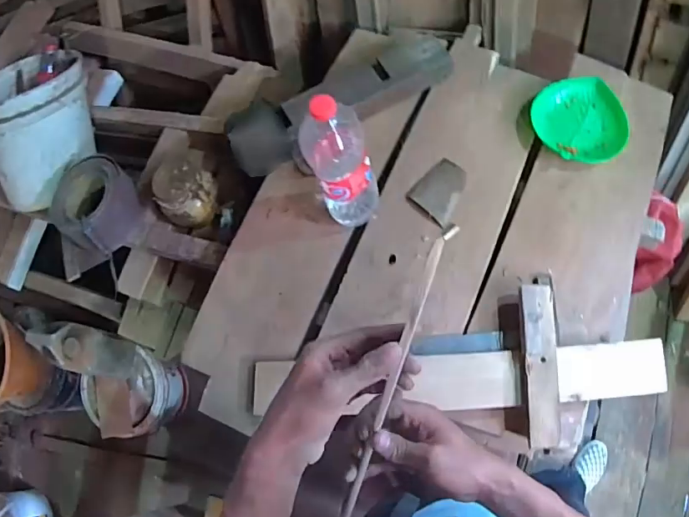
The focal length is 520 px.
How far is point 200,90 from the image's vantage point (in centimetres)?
142.1

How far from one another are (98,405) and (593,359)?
1219 millimetres

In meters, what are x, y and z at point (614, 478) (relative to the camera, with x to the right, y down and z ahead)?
(0.733, 0.609, 1.186)

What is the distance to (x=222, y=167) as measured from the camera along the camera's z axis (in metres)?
1.020

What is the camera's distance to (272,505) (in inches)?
14.38

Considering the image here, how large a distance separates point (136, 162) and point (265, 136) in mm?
333

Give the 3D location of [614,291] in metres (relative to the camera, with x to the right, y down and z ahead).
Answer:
(0.438, 0.051, 0.756)

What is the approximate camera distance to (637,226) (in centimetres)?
79.1

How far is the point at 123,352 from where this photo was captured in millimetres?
1250

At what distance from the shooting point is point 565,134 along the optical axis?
0.849 m

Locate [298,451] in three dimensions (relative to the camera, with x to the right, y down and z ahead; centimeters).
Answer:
(-3.7, 14.2, 36.2)

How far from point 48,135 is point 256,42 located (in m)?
0.664

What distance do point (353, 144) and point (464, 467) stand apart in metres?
0.462

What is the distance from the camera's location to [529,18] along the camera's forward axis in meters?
0.975

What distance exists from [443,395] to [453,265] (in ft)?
0.709

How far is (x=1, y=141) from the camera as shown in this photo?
0.869 meters

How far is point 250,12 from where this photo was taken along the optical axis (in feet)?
4.307
